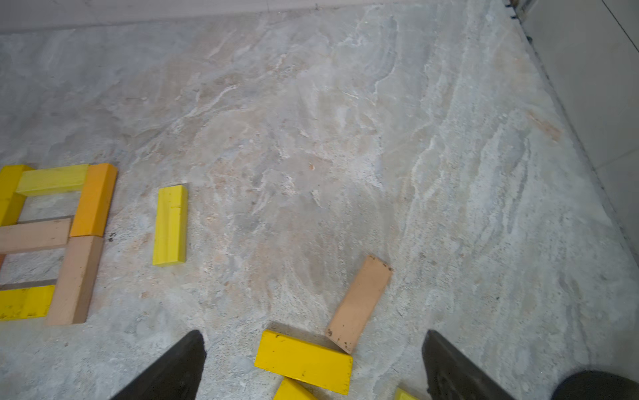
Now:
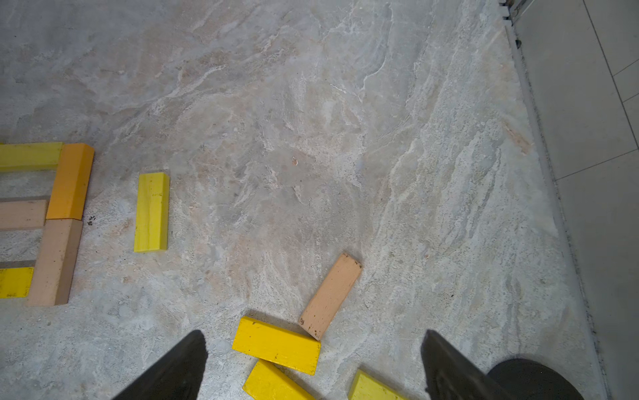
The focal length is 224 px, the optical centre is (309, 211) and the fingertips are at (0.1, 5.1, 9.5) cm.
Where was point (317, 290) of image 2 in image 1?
[344, 297]
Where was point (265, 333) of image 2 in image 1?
[289, 348]
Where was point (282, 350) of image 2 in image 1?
[309, 366]
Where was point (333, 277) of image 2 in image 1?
[361, 282]
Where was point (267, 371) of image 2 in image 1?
[293, 391]
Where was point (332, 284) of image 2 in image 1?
[361, 290]
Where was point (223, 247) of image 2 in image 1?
[242, 256]
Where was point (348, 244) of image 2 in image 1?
[374, 247]
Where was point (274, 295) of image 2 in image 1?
[297, 306]
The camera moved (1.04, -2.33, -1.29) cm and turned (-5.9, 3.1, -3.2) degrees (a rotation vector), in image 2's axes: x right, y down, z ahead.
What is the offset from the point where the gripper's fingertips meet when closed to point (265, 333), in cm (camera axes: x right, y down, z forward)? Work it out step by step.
In image 1: (289, 348)
Lens distortion: small
Corrected for the turn = (289, 348) rotated by (5.9, -3.1, 3.2) degrees = (271, 317)
Shift in y = 317 - 333 = -16 px
Pixels from centre = 317 - 211 = 106 px
Depth = (focal length * move down - pixels from centre * move ahead) / shift = (224 * (-2.33) - 106 * (-1.29)) / (-16) = (-521.92 - (-136.74)) / (-16) = -385.18 / (-16) = 24.1 cm
Right of the camera ~ -4.8 cm
Down from the camera ~ 12.2 cm
Offset = (right, down, depth) - fingertips = (-4.8, 12.2, 24.1) - (0.1, 5.1, 9.5) = (-4.9, 7.1, 14.6) cm
Is that point where the fingertips would close? no
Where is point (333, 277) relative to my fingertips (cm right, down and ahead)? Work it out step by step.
In image 1: (361, 282)
Lens distortion: small
Corrected for the turn = (361, 282) rotated by (5.9, -3.1, 3.2) degrees = (344, 259)
Shift in y = 259 - 277 = -18 px
Pixels from centre = 259 - 211 = 48 px
Depth = (focal length * move down - pixels from centre * move ahead) / shift = (224 * (-2.33) - 48 * (-1.29)) / (-18) = (-521.92 - (-61.92)) / (-18) = -460 / (-18) = 25.6 cm
Right of the camera ~ 2.8 cm
Down from the camera ~ 7.0 cm
Offset = (right, down, depth) - fingertips = (2.8, 7.0, 25.6) - (0.1, 5.1, 9.5) = (2.7, 1.9, 16.1) cm
Is that point where the fingertips would close? no
